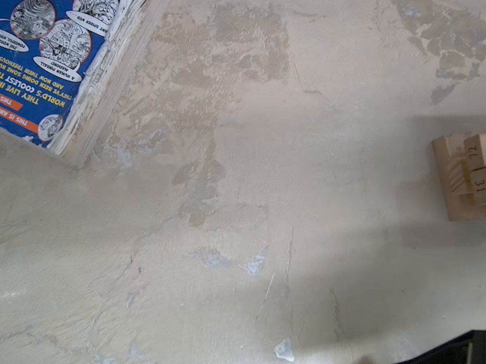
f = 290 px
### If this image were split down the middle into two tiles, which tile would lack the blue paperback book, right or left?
Right

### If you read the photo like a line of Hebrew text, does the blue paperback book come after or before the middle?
After

